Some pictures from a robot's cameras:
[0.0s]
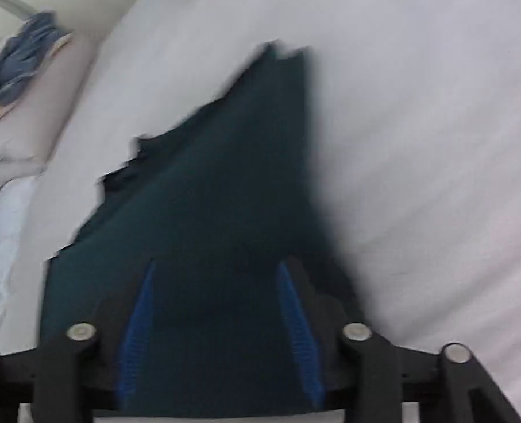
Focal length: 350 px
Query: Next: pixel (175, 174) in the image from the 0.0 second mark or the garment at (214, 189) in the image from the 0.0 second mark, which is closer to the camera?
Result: garment at (214, 189) in the image from the 0.0 second mark
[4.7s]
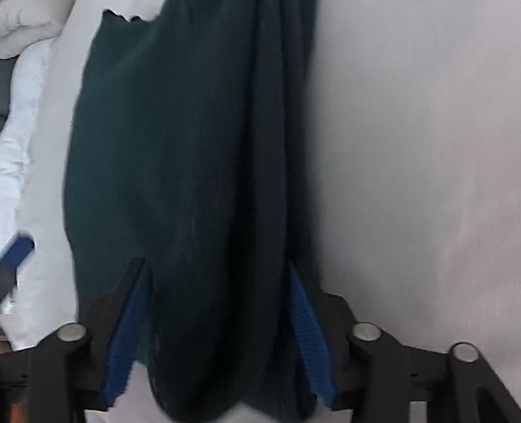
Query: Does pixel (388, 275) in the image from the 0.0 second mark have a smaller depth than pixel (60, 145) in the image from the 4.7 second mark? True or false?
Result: True
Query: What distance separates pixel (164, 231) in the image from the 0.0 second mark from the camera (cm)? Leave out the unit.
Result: 27.8
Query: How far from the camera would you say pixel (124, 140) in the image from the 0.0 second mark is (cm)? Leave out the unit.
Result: 52.9
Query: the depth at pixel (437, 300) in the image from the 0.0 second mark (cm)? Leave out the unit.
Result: 13.2
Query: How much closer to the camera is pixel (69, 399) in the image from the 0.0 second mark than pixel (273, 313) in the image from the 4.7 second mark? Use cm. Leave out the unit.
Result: 6.4
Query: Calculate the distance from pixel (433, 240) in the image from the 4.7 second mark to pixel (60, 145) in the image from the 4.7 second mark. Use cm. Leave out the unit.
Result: 65.3
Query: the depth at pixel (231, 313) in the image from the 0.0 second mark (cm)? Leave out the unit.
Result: 20.2
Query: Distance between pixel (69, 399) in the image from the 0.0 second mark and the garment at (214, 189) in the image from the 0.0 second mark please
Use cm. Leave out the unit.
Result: 20.6
